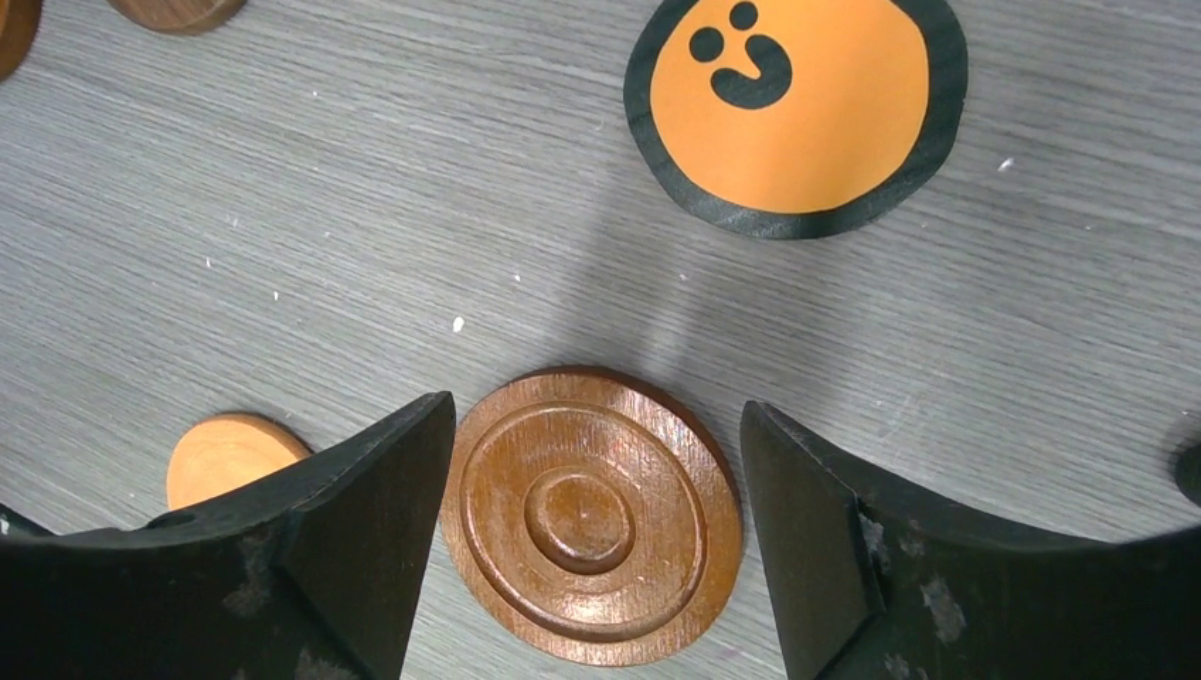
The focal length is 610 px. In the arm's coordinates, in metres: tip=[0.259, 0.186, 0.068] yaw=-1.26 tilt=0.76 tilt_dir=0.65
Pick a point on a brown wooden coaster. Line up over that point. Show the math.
Brown wooden coaster: pixel (594, 520)
Going straight down, the gripper lands at: (645, 366)
Offset right in the picture: about -0.016 m
Offset up in the picture: about -0.056 m
Picture right, in the arm's axes = (cos(yaw), sin(yaw)) = (cos(-1.26), sin(-1.26)) = (0.306, -0.952)
Picture up, in the arm's axes = (-sin(yaw), cos(yaw)) = (0.952, 0.306)
Move = offset right * picture right + offset up * picture up = -0.016 * (0.306, -0.952) + (-0.056) * (0.952, 0.306) = (-0.058, -0.002) m
New position = tip + move = (0.259, 0.186) + (-0.058, -0.002) = (0.201, 0.184) m
Distance to move = sqrt((-0.058)^2 + (-0.002)^2) = 0.058 m
Lined up to begin with (within 0.02 m)? 0.058 >= 0.02, so no
